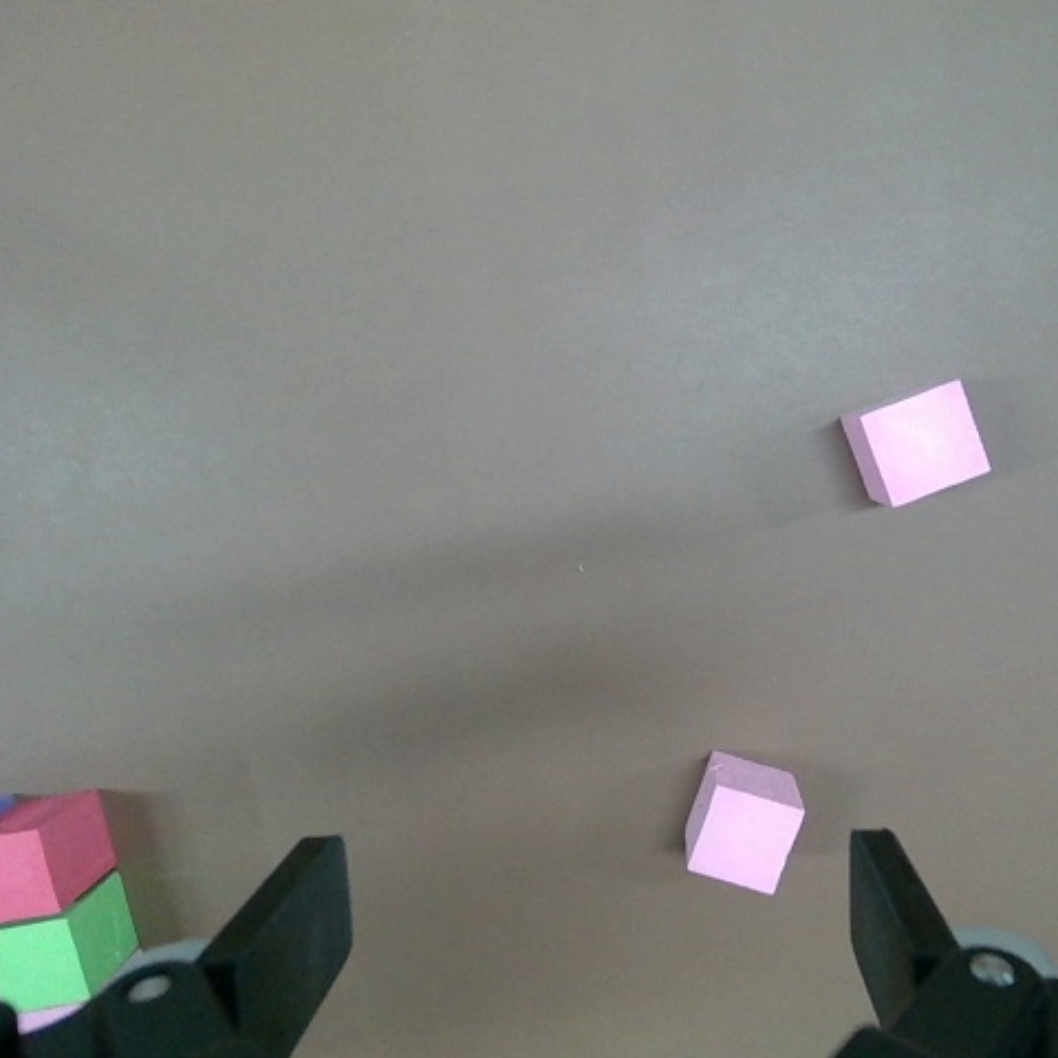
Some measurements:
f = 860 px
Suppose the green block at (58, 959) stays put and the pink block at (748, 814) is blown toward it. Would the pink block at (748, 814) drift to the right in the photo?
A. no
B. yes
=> A.
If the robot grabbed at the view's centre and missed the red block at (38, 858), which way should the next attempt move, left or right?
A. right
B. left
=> B.
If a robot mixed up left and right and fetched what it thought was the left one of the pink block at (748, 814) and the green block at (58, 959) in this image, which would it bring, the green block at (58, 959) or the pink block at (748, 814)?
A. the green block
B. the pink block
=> B.
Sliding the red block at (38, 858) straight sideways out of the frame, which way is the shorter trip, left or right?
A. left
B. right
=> A.
